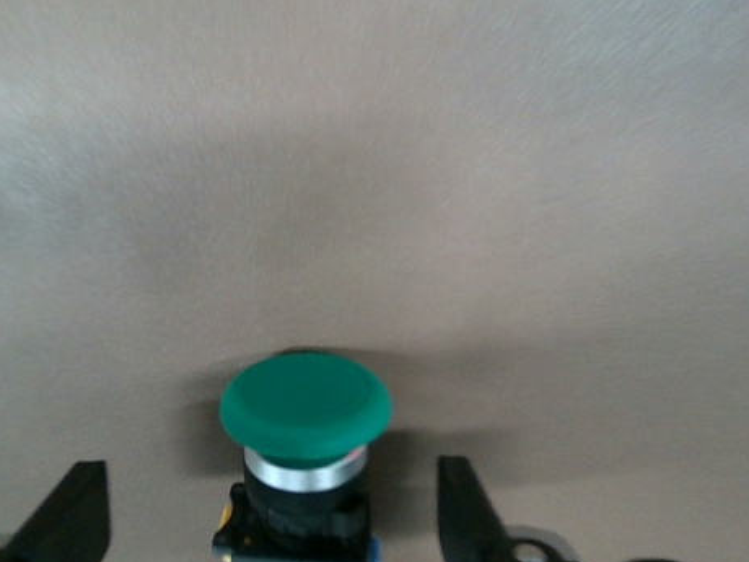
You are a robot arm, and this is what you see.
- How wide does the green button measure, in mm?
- 38 mm or so.
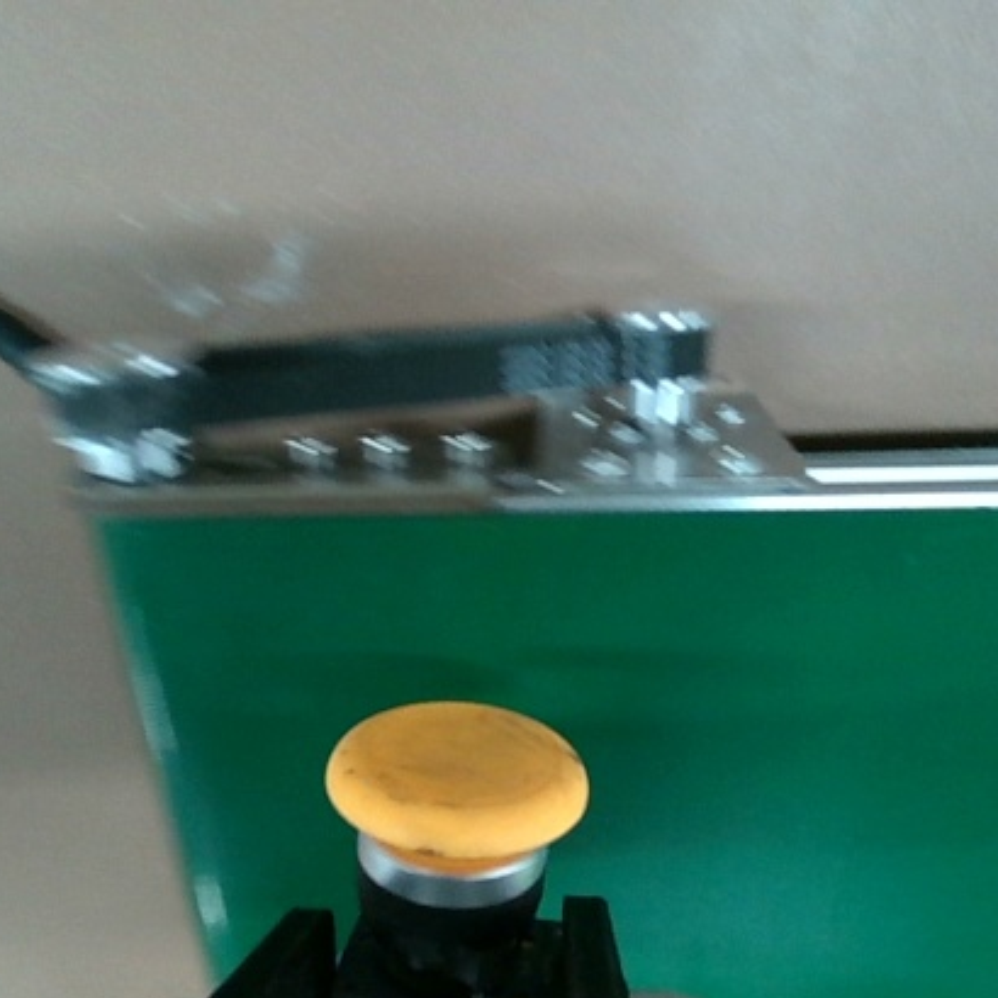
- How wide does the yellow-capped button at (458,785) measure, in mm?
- 41 mm or so.
